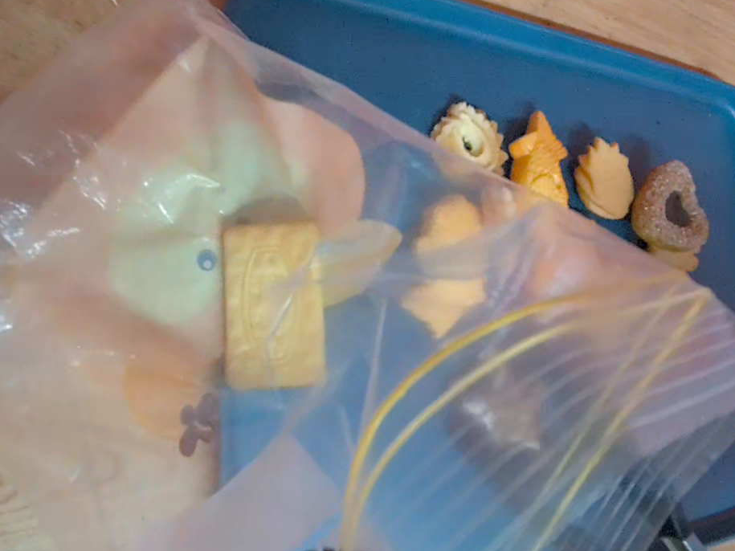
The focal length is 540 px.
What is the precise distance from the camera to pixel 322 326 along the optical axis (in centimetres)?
21.1

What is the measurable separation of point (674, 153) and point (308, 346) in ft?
0.928

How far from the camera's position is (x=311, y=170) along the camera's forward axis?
21.4 cm

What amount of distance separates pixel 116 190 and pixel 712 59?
0.410 m

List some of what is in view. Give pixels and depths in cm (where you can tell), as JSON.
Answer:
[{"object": "square biscuit", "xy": [271, 308], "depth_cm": 20.2}, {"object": "clear resealable bag", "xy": [147, 228]}, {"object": "blue tray", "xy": [396, 35], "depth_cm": 26.0}]

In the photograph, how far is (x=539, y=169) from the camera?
0.270 metres

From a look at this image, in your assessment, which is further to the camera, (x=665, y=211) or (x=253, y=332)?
(x=665, y=211)

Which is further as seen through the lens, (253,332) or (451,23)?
(451,23)

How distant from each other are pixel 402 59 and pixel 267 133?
8.9 cm

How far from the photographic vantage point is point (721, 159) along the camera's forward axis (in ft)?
1.252

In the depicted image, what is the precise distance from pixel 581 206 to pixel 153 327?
9.17 inches

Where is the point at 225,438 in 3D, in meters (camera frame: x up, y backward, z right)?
(-0.056, -0.196, -0.052)

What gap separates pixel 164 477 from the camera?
0.190 metres

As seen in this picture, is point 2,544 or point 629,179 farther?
point 629,179

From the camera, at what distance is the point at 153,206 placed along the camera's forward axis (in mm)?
190

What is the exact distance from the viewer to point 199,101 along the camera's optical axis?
198mm

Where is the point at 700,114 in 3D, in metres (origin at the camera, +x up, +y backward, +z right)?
(0.102, -0.375, 0.223)

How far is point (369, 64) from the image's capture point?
25.1 cm
